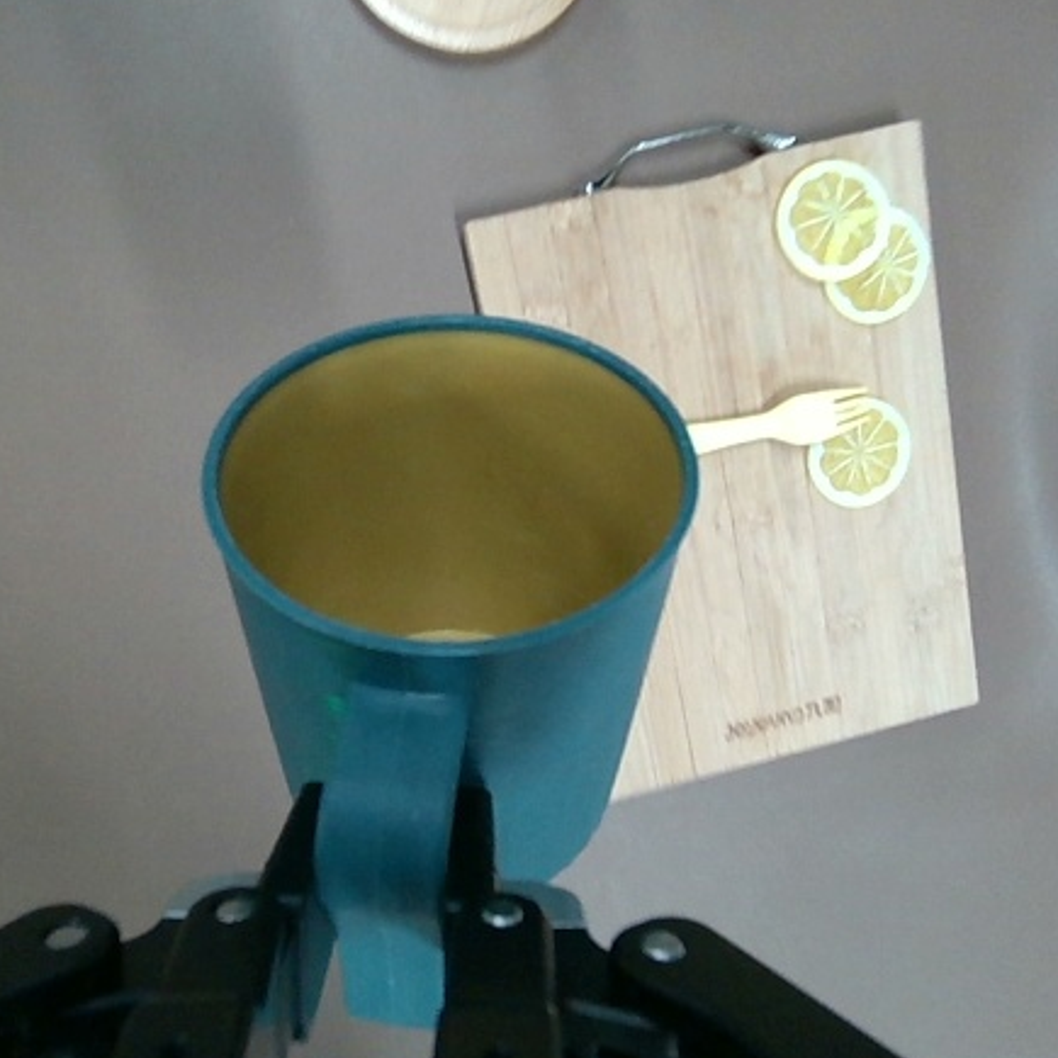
Tell me how wide the cup is. Give it in inches. Answer in JSON. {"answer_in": 2.5}
